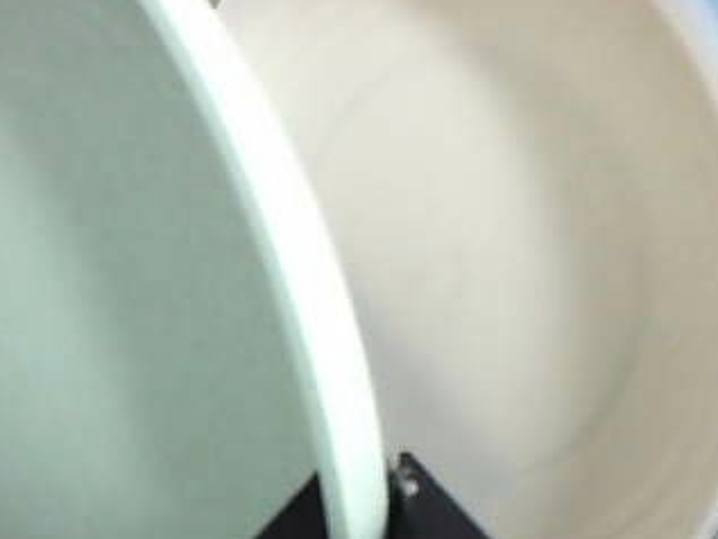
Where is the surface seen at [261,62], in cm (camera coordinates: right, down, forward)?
(-2.9, -6.2, 31.0)

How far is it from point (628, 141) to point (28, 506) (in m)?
0.150

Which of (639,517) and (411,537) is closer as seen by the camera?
(411,537)

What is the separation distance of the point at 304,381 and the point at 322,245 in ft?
0.046

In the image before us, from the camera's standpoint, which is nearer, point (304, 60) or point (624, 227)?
point (624, 227)

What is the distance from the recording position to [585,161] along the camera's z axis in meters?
0.250

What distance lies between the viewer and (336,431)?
0.331 feet

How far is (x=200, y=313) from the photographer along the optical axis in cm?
15.5

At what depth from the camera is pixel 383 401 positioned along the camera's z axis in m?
0.307

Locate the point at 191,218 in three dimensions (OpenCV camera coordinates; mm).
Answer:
(-25, -7, 151)

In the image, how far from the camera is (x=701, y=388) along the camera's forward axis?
227 mm

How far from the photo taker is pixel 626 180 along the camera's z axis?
0.240 m

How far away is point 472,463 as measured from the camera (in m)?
0.288

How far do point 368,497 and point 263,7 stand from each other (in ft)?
0.730

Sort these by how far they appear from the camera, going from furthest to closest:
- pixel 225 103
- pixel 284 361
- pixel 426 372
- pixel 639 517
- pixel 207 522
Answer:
pixel 426 372 → pixel 639 517 → pixel 207 522 → pixel 284 361 → pixel 225 103

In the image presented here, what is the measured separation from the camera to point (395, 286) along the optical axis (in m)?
0.304

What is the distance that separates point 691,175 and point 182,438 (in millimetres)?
125

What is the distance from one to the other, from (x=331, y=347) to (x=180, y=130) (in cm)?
5.7

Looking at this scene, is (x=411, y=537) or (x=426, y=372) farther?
(x=426, y=372)

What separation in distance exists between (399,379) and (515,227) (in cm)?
6.1

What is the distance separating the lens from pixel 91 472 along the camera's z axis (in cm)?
18.2

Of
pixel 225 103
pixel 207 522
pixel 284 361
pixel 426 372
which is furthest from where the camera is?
pixel 426 372

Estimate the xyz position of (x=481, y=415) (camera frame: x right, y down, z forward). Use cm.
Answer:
(3.4, 4.1, 28.6)
